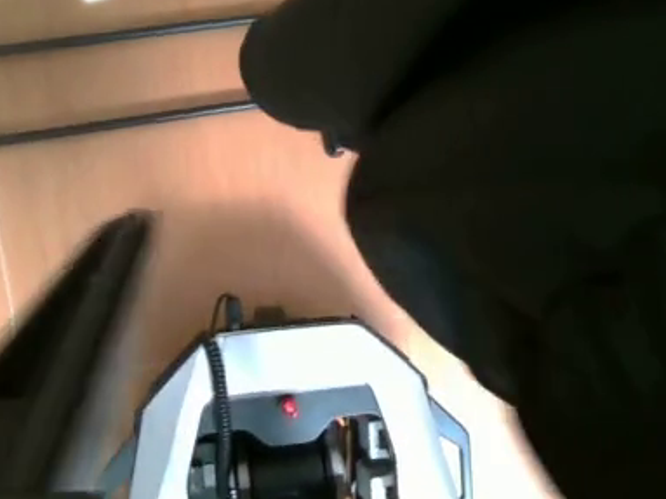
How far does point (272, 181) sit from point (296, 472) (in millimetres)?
546

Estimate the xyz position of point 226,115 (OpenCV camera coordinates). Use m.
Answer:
(-0.210, -0.265, 1.106)

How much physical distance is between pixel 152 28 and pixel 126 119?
182 mm

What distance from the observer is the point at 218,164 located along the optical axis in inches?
43.50

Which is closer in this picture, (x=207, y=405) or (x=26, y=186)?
(x=207, y=405)

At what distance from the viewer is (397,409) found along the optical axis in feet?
3.033

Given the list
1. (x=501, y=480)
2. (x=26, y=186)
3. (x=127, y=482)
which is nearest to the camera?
(x=127, y=482)

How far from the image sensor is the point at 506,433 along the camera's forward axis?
4.165ft

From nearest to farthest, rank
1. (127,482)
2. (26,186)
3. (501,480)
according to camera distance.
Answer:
1. (127,482)
2. (26,186)
3. (501,480)

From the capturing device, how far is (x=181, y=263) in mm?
1094

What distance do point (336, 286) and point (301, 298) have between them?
0.250 feet

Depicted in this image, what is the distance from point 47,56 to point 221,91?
13.00 inches

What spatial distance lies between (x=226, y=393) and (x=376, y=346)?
0.806ft

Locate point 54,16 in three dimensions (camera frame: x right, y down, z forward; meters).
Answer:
(-0.526, -0.442, 1.028)

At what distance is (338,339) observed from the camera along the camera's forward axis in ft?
2.957

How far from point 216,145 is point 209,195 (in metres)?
0.100

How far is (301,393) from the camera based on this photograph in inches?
35.46

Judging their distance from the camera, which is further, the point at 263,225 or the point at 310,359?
the point at 263,225

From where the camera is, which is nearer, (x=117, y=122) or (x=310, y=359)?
(x=310, y=359)

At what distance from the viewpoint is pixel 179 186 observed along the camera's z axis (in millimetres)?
1089

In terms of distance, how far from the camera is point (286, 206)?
113.9 cm

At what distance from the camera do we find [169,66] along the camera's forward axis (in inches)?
42.42

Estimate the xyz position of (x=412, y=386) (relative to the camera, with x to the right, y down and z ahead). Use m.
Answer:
(0.127, 0.221, 0.926)
